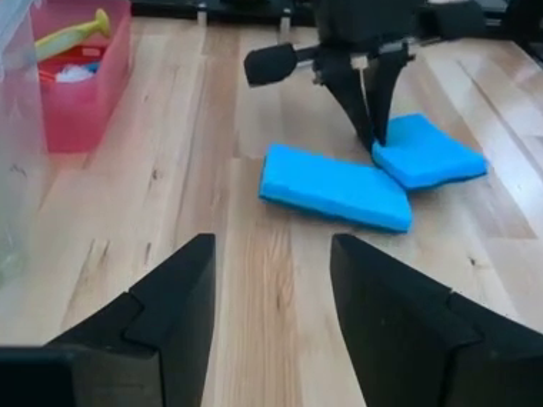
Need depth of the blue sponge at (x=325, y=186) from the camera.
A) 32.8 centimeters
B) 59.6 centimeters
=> A
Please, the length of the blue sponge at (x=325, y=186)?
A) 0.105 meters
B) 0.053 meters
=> A
